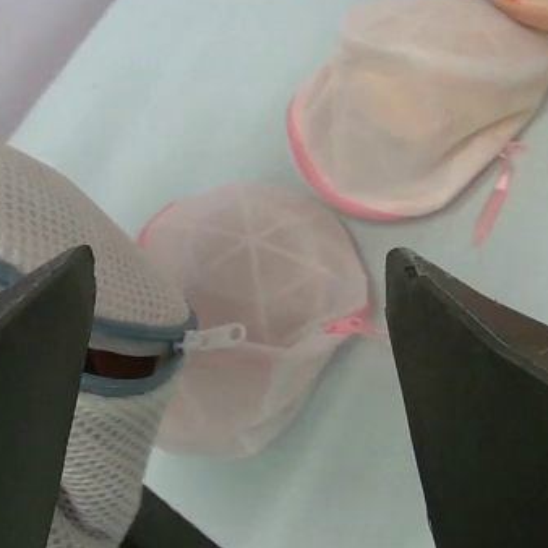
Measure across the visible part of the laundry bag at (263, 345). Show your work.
True size ≈ 18.2 cm
Endpoints: (249, 184), (272, 439)
Apparent size = √((272 - 249)² + (439 - 184)²) = 256 px
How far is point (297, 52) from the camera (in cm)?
62.1
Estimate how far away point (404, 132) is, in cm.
43.5
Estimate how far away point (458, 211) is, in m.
0.430
